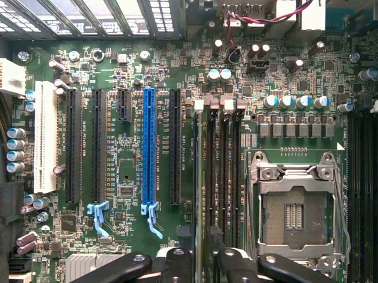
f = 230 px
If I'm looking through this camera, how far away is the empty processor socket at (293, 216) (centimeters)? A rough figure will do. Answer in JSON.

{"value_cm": 19}

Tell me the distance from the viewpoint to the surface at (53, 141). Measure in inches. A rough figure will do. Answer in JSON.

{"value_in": 7}

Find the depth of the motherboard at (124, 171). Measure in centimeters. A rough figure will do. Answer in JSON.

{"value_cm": 19}

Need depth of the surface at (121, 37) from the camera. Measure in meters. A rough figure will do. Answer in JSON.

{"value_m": 0.19}

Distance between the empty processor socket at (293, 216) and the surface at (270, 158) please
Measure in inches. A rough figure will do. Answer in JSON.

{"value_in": 2}

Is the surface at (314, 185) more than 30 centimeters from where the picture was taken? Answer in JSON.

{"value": false}

